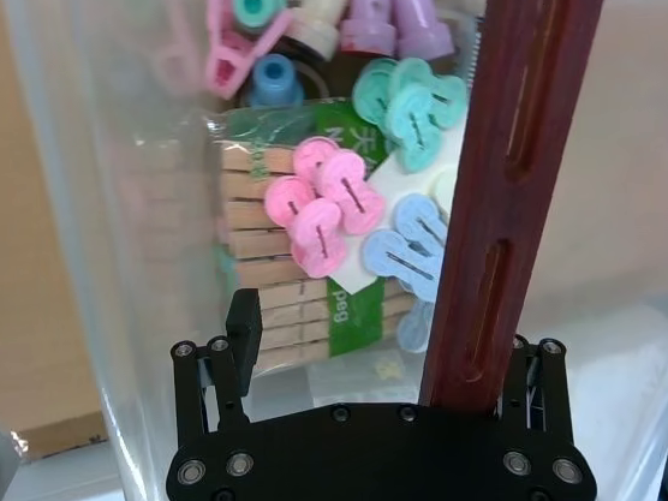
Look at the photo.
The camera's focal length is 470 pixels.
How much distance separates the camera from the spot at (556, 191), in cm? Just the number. 31.2
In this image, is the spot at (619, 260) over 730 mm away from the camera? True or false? False.
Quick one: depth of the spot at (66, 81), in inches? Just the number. 8.9
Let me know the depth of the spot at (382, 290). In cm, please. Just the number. 27.6
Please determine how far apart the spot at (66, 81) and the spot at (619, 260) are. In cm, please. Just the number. 37.5
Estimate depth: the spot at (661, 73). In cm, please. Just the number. 28.8
